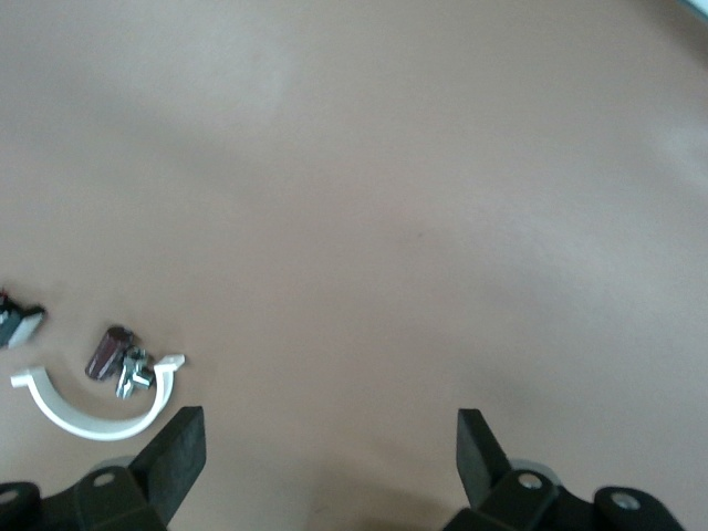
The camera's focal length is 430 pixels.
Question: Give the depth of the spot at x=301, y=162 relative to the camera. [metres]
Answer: 0.438 m

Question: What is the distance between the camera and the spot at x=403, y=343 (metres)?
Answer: 0.493 m

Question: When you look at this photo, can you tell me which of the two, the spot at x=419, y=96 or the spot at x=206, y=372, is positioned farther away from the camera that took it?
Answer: the spot at x=206, y=372

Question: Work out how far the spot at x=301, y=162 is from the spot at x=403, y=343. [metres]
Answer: 0.230 m

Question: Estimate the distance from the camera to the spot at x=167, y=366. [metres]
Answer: 0.487 m

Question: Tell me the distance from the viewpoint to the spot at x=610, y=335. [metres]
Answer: 0.487 m

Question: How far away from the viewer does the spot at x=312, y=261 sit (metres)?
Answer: 0.468 m

